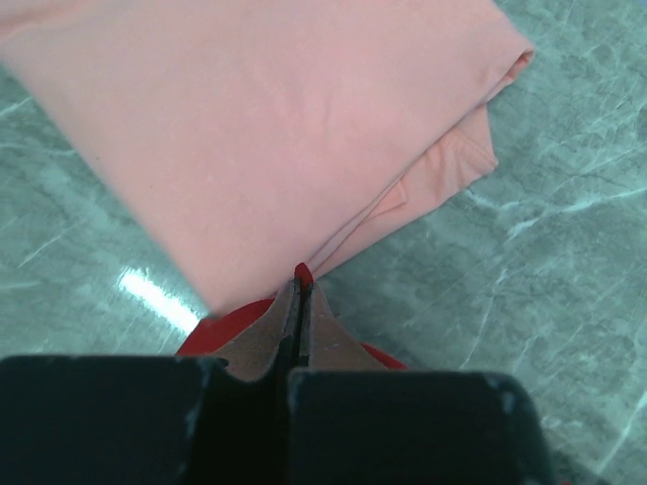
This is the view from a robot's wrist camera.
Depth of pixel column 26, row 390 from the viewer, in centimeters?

3.2

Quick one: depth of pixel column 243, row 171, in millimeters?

207

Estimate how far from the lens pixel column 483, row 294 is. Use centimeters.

24.9

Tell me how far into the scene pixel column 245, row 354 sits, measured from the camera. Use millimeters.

81

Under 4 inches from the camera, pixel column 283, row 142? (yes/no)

no

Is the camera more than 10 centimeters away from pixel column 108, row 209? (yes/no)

yes

